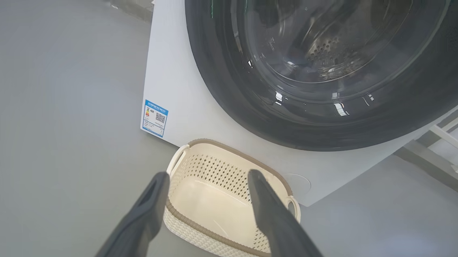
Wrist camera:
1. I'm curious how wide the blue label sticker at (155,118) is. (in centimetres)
6.5 cm
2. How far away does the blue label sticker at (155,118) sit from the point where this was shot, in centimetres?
52.0 cm
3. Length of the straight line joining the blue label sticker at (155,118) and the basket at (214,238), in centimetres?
33.5 cm
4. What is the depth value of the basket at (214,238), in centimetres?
32.4 cm
